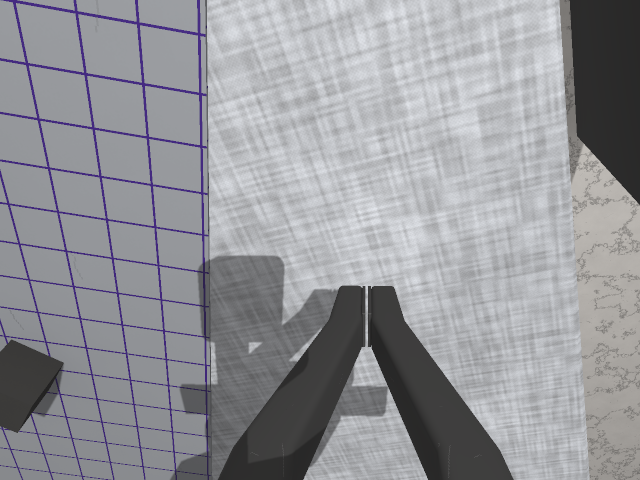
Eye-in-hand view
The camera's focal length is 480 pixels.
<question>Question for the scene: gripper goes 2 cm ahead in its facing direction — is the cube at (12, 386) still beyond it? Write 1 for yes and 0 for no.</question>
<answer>1</answer>
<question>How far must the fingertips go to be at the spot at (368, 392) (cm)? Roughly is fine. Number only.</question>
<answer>11</answer>
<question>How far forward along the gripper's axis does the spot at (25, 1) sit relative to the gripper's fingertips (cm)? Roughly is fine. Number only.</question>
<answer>4</answer>
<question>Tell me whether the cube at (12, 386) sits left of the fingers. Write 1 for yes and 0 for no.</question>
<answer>1</answer>
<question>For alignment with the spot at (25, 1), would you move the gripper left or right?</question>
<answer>left</answer>
